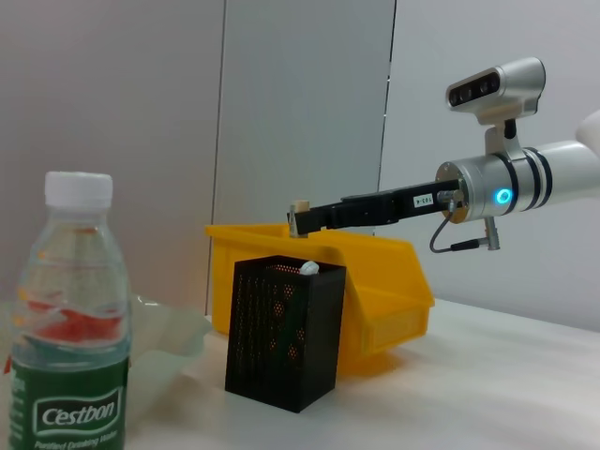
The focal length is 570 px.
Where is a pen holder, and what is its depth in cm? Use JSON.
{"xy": [286, 311], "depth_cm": 45.3}
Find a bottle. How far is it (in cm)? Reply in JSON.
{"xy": [71, 318], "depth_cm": 28.6}
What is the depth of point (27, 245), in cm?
52.8
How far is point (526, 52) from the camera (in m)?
0.88
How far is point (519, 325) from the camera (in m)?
0.81
